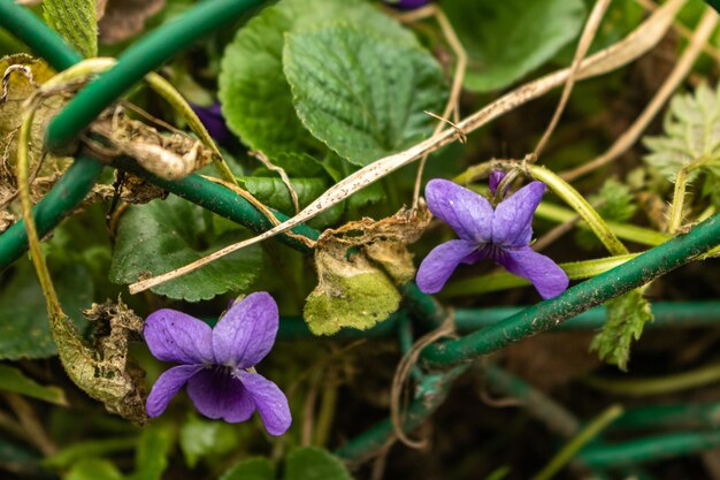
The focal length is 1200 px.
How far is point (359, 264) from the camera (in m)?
0.156
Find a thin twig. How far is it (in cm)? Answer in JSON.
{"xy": [405, 375], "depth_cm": 17.1}
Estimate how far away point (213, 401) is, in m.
0.156
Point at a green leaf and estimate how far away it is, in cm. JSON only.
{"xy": [362, 91], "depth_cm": 18.0}
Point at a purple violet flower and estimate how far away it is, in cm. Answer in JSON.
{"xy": [488, 237], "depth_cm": 15.0}
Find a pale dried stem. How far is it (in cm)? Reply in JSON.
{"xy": [452, 92], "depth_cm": 19.0}
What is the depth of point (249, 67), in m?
0.183
